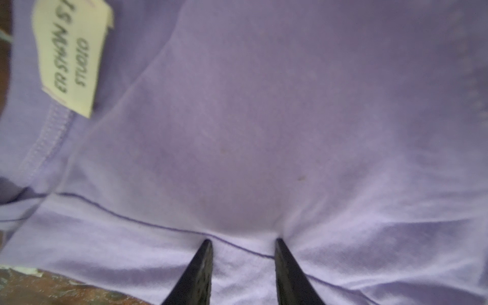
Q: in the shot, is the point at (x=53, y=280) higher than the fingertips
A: No.
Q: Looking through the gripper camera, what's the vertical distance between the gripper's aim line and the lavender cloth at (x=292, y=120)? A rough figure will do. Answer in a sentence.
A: To line the gripper up with the lavender cloth in its own frame, it must move 68 mm up.
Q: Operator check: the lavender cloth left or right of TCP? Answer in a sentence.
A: Horizontally, the lavender cloth is offset from the gripper to the right.
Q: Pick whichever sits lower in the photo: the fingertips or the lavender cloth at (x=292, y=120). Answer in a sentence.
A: The fingertips are lower in the photo.
